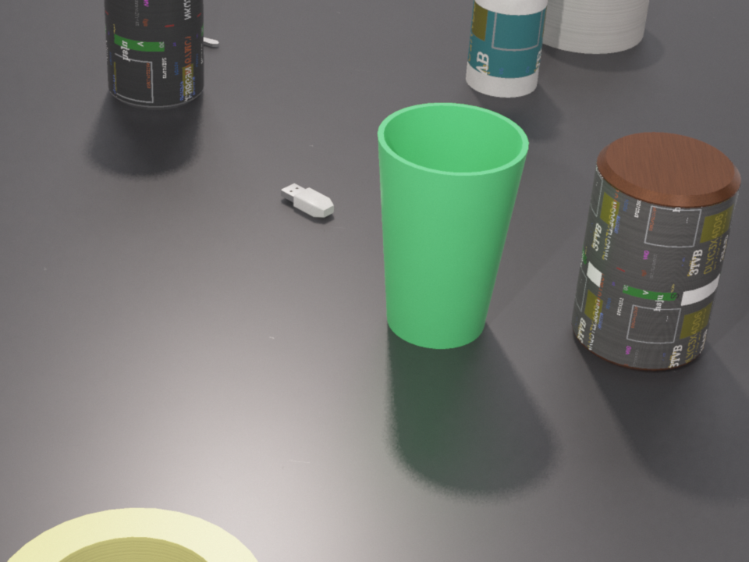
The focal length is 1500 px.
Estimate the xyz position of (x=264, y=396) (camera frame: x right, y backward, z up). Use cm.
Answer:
(-5.6, -77.0, -5.9)

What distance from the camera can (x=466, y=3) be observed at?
1203mm

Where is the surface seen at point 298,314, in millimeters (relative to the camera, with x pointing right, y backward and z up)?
(-42, -832, -19)

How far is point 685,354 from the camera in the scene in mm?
802

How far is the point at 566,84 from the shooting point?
3.578 feet

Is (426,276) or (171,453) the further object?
(426,276)

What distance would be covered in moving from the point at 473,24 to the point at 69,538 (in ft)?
1.85

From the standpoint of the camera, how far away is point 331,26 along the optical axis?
45.31 inches

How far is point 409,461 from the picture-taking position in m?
0.73

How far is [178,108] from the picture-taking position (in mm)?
1026

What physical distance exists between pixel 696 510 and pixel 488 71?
0.44 metres

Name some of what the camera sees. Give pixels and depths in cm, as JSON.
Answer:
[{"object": "plug", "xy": [308, 200], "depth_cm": 91.7}, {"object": "can", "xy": [654, 250], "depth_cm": 75.9}]

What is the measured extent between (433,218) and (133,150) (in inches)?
11.45

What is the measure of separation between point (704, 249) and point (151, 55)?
1.357 ft

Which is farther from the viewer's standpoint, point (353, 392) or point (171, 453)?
point (353, 392)

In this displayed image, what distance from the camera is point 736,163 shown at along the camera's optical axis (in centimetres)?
100.6

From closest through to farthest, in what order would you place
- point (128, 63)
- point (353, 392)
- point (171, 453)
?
point (171, 453) → point (353, 392) → point (128, 63)

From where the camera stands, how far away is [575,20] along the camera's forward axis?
44.25 inches
